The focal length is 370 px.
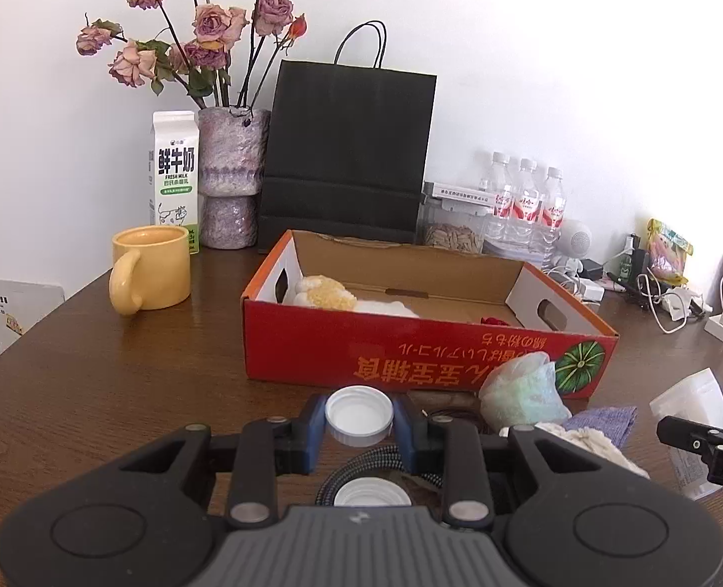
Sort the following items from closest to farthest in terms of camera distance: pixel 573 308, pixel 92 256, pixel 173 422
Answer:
pixel 173 422, pixel 573 308, pixel 92 256

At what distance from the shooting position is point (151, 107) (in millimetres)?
589

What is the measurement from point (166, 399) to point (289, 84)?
19.26 inches

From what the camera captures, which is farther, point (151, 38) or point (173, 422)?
point (151, 38)

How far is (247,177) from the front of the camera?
558 millimetres

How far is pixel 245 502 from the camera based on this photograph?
0.060 m

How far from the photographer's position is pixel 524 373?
0.220 metres

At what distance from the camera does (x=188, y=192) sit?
1.704 ft

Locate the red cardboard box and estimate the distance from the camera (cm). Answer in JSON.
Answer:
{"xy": [413, 358], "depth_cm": 27.7}

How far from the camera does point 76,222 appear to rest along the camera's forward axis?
656 millimetres

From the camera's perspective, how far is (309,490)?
0.193 meters

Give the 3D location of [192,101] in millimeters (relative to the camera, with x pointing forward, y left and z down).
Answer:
(595, 321, -372)

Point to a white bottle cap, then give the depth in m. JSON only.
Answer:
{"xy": [359, 413], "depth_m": 0.130}

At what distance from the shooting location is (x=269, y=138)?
1.770 ft

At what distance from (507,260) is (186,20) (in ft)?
2.398

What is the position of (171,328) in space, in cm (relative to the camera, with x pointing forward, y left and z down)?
(34.2, 19.1, 3.4)

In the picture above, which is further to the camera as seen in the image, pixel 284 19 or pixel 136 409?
pixel 284 19

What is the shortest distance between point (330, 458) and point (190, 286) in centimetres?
29.4

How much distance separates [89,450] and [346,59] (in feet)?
2.219
